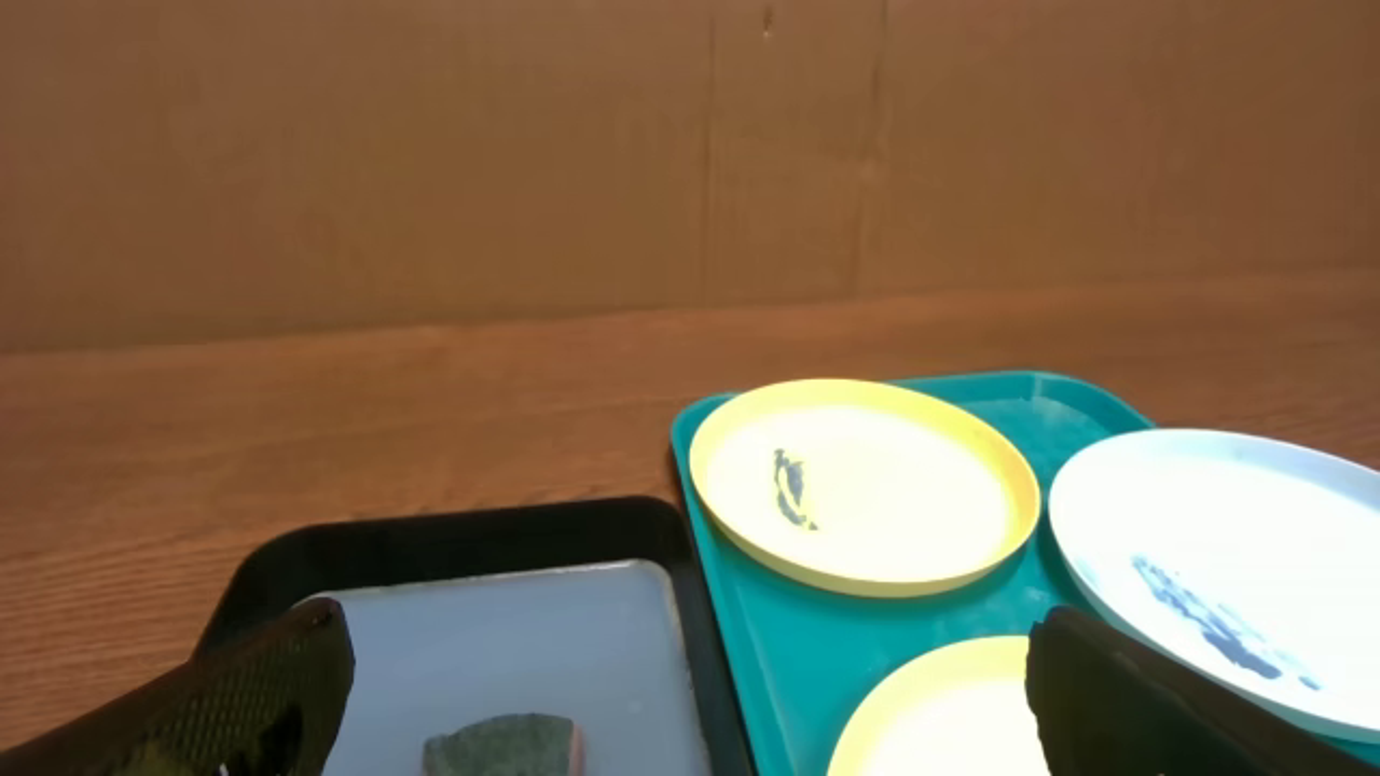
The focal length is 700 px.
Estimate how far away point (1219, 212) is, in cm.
70.5
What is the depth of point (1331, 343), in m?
0.582
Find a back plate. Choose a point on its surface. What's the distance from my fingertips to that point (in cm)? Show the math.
Where the fingertips would meet: at (686, 638), depth: about 9.5 cm
Back plate: at (876, 483), depth: about 39.7 cm
Ahead = object depth - fingertip depth = 39.7 - 9.5 = 30.2 cm
Right of the fingertips: about 10.5 cm
Down from the fingertips: about 1.9 cm
Total distance = sqrt(ahead^2 + right^2 + down^2) = sqrt(30.2^2 + 10.5^2 + 1.9^2) = 32.0 cm
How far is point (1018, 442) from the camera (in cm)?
43.8
